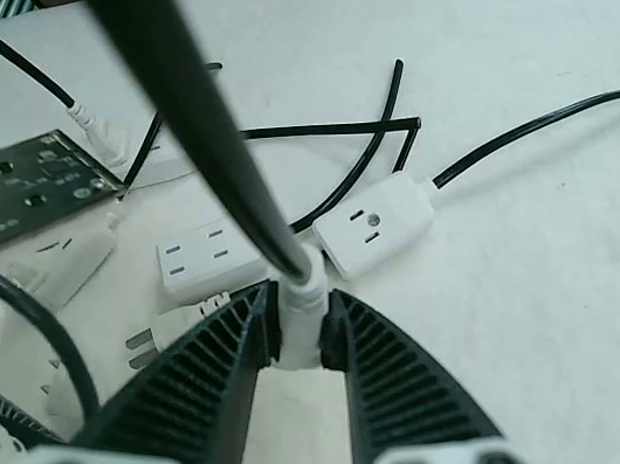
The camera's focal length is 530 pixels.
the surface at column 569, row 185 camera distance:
0.239 metres
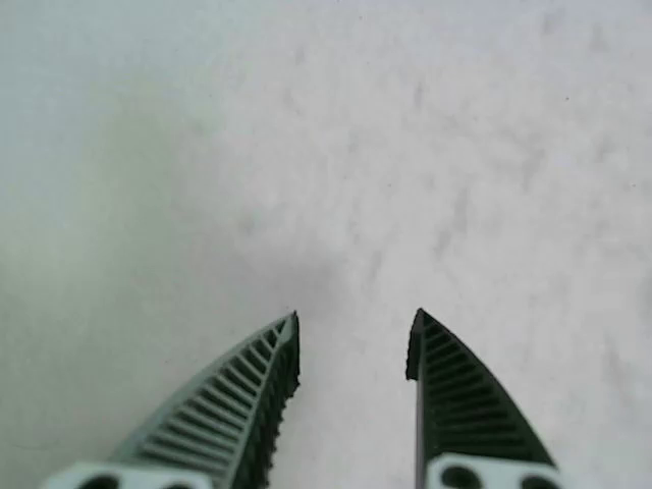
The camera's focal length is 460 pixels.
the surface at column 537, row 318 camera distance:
0.148 metres
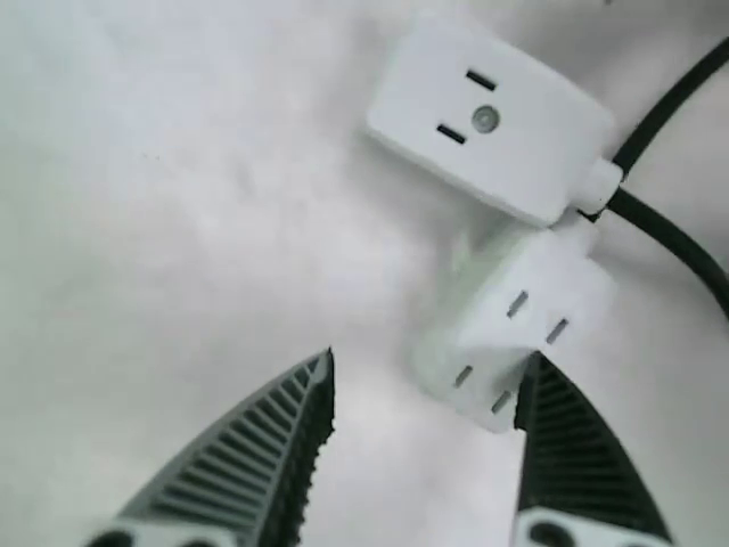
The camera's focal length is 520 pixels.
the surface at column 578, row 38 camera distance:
0.109 metres
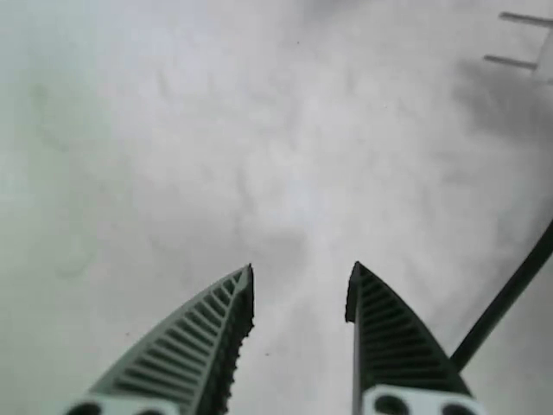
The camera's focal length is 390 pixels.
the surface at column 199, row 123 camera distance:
0.136 metres
